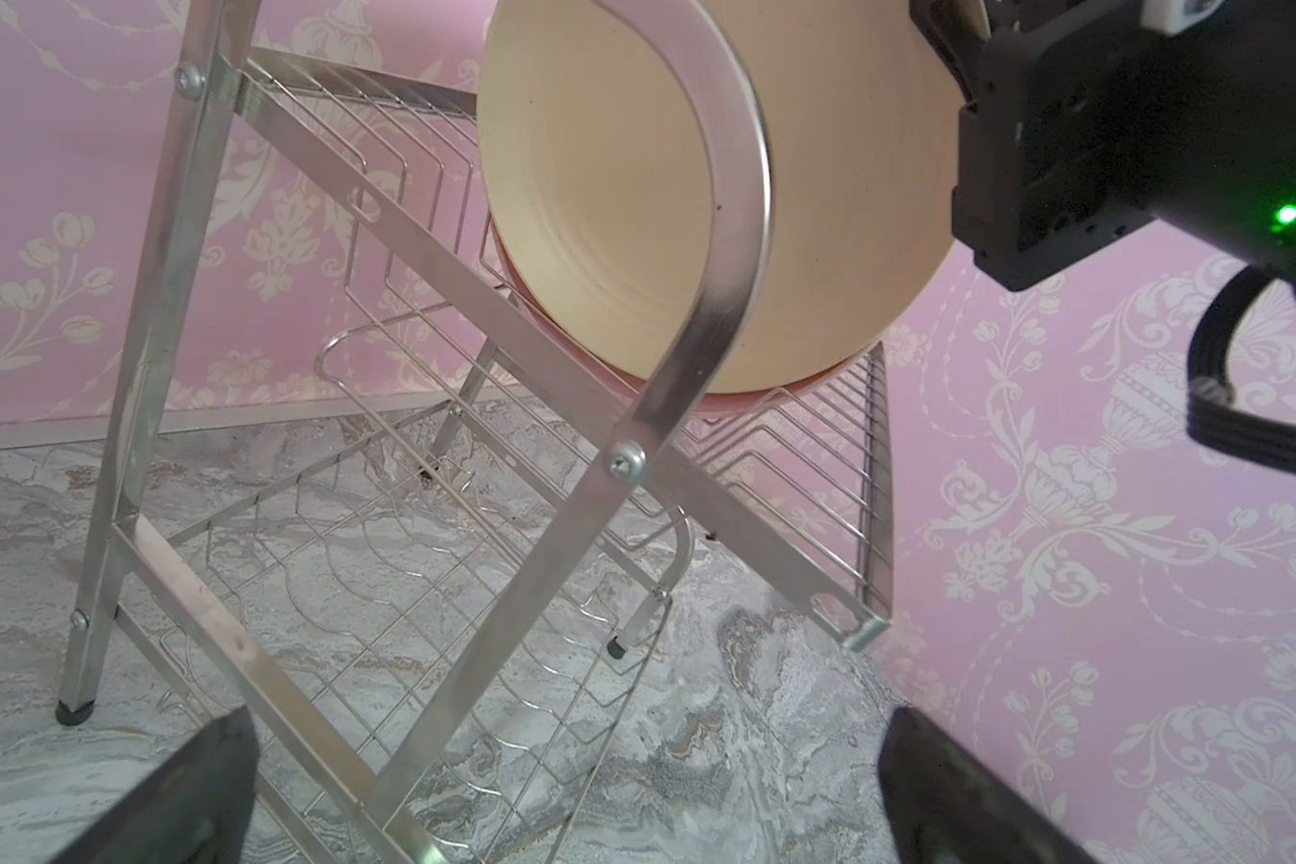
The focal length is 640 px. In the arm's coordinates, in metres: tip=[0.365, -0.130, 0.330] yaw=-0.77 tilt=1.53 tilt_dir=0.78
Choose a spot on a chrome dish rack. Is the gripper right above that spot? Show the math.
Chrome dish rack: pixel (254, 113)
Spot straight below the gripper: below the picture
Offset right in the picture ≈ -0.114 m
Offset up in the picture ≈ 0.146 m
Picture right, in the arm's axes = (cos(yaw), sin(yaw)) = (cos(-0.77), sin(-0.77)) = (0.718, -0.696)
Picture up, in the arm's axes = (-sin(yaw), cos(yaw)) = (0.696, 0.718)
Move = offset right · picture right + offset up · picture up = -0.114 · (0.718, -0.696) + 0.146 · (0.696, 0.718) = (0.020, 0.184) m
New position = tip + move = (0.365, -0.130) + (0.020, 0.184) = (0.385, 0.054) m
Distance to move = √(0.020² + 0.184²) = 0.185 m
Lined up (within 0.02 m)? 0.185 ≥ 0.02, so no
